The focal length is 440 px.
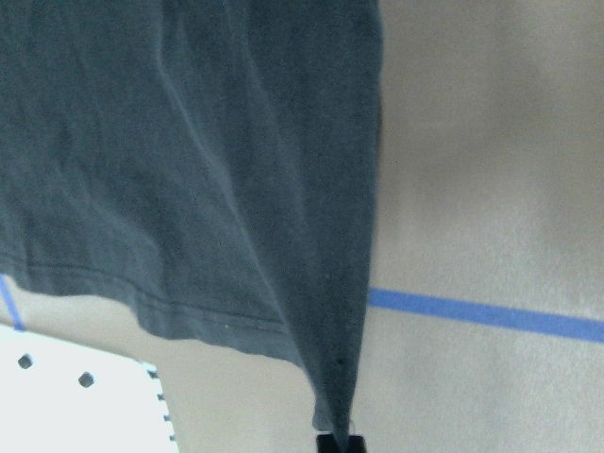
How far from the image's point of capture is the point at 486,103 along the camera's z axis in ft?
0.537

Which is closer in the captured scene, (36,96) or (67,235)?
(36,96)

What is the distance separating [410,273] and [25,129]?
9.96 inches

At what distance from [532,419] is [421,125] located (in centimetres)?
14.6

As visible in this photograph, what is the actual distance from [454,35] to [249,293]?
0.161 metres

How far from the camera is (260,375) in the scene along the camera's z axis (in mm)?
269

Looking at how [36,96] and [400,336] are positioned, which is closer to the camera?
[400,336]

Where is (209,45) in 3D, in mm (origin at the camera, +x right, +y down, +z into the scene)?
(-41, -78, 191)

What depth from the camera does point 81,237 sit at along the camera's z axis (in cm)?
29.4

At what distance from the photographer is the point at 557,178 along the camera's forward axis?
0.539 ft

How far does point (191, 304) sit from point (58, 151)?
0.416 feet

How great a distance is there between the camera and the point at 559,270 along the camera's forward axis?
0.174m

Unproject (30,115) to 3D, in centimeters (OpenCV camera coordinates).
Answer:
(-17.0, -6.8, 27.2)

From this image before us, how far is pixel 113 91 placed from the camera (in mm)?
238

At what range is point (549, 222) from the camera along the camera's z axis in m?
0.170

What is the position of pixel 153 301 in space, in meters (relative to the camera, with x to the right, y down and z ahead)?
(-0.094, 0.048, 0.273)

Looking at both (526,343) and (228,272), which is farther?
(228,272)

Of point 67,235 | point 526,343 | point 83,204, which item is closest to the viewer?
point 526,343

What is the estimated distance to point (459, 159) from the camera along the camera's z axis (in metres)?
0.175

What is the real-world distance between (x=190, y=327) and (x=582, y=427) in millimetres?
210

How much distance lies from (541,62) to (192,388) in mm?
278

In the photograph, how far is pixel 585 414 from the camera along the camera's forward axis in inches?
7.51

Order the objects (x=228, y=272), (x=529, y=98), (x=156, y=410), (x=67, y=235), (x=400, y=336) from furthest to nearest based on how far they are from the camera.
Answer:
(x=156, y=410)
(x=67, y=235)
(x=228, y=272)
(x=400, y=336)
(x=529, y=98)
